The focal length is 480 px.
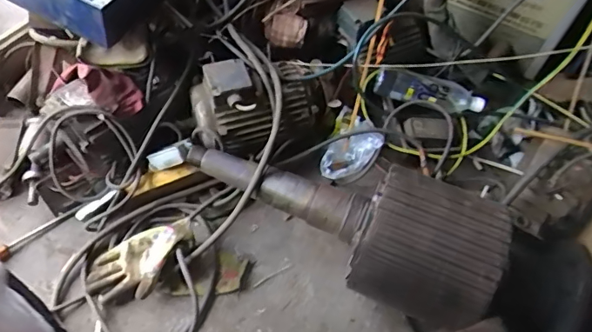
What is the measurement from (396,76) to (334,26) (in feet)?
0.59

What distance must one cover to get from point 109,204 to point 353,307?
1.675 feet

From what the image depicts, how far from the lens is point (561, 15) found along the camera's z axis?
1.01 metres

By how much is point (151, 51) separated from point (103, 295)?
46.5cm

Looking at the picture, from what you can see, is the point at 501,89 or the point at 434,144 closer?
the point at 434,144

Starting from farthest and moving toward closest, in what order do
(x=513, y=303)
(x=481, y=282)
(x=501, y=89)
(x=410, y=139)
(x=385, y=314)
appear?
(x=501, y=89)
(x=410, y=139)
(x=385, y=314)
(x=513, y=303)
(x=481, y=282)

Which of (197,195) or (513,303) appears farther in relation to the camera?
(197,195)

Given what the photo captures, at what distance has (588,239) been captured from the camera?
2.858ft

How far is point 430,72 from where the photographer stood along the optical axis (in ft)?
3.54

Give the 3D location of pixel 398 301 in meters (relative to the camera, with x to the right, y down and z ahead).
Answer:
(0.169, 0.223, 0.801)

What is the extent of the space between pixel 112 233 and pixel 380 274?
52.8 cm

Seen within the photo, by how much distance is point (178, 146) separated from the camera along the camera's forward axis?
94.9 centimetres

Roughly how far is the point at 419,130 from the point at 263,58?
0.37 metres

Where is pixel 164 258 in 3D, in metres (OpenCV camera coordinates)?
(-0.238, 0.167, 0.876)

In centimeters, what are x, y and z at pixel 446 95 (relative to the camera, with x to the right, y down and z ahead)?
(31.6, -14.9, 102.1)

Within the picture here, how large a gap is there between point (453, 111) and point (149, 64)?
0.65 metres

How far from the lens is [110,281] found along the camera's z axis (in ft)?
2.90

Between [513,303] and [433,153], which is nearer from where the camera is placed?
[513,303]

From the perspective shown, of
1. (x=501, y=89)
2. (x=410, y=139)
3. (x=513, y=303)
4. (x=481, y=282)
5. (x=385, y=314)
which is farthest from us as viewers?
(x=501, y=89)

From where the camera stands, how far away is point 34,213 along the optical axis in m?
0.95

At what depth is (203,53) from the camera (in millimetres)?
1130

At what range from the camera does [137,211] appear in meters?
0.98

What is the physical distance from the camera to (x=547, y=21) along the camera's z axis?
103.1 cm
